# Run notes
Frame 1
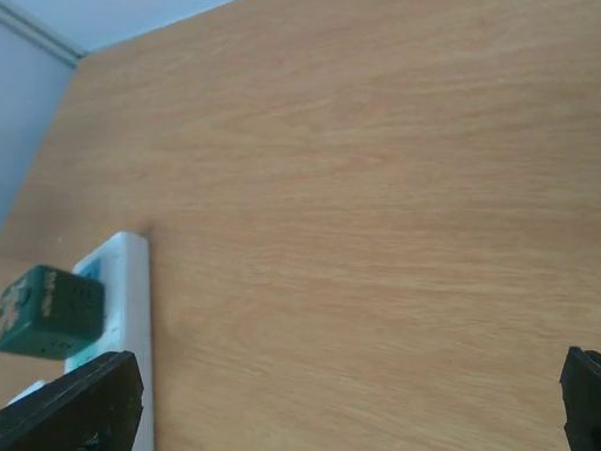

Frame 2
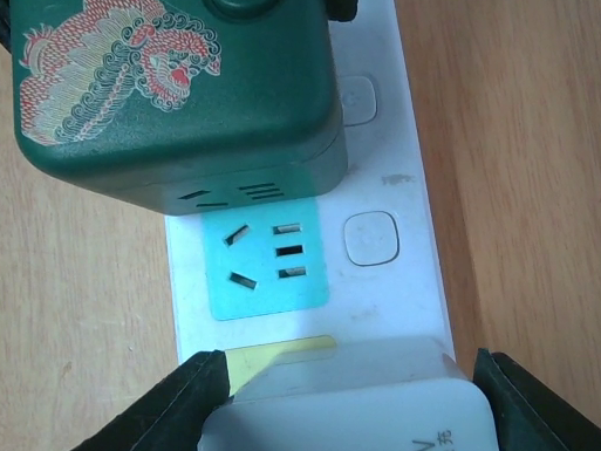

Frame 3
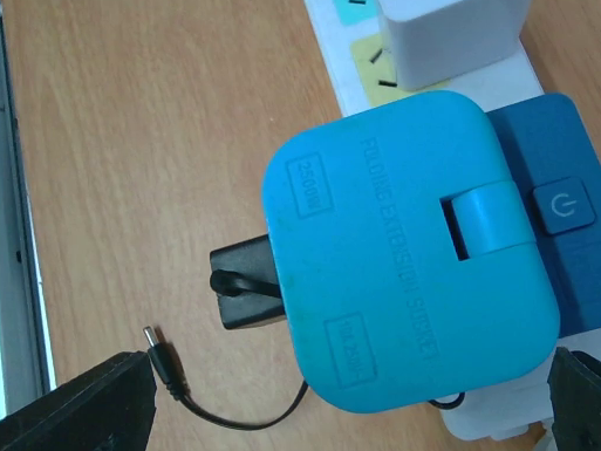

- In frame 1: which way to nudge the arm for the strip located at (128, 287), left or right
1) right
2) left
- 2
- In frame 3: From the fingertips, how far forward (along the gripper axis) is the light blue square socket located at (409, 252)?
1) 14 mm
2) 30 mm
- 1
